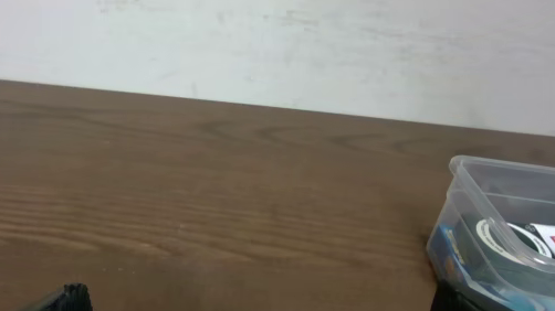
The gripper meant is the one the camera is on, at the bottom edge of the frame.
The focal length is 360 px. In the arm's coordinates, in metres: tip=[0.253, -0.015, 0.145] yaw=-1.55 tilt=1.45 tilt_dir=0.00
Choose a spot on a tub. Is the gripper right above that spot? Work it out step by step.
Tub: pixel (472, 194)
Where the gripper would land: below the picture
Error right in the picture ≈ 0.180 m
Error up in the picture ≈ 0.162 m
Picture right, in the arm's axes = (cos(yaw), sin(yaw)) = (cos(-1.55), sin(-1.55)) = (0.021, -1.000)
Picture up, in the arm's axes = (-sin(yaw), cos(yaw)) = (1.000, 0.021)
Move = error right × picture right + error up × picture up = 0.180 × (0.021, -1.000) + 0.162 × (1.000, 0.021) = (0.166, -0.177) m
Target = tip + move = (0.253, -0.015) + (0.166, -0.177) = (0.419, -0.192) m
Distance to move = √(0.166² + (-0.177)²) = 0.243 m
Lined up (within 0.02 m)? 0.243 ≥ 0.02, so no
